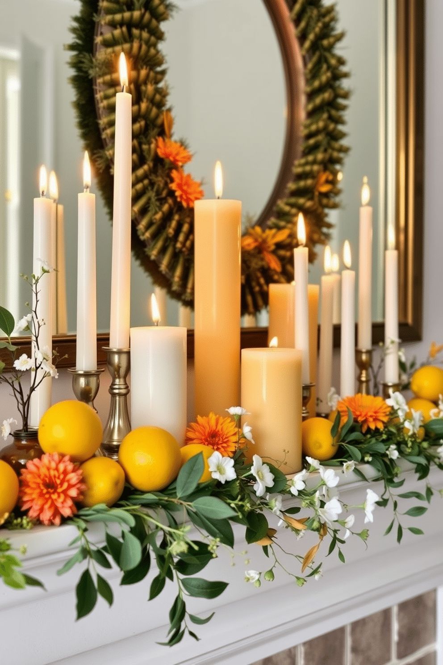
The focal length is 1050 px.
camera to the surface at (351, 61) distance pls -> 1.71 m
0.6 m: is the brass candlestick holder at (117, 402) farther than that from the camera? Reply YES or NO. -> YES
Which of the yellow lemon at (150, 458) and the tall orange pillar candle at (218, 302) is at the greater distance from the camera? -> The tall orange pillar candle
Need depth of the cream taper candle at (121, 219) from the camera. -> 1.24 m
Work out whether the surface at (62, 223) or the orange chrysanthemum flower at (50, 488) is the more distant one. -> The surface at (62, 223)
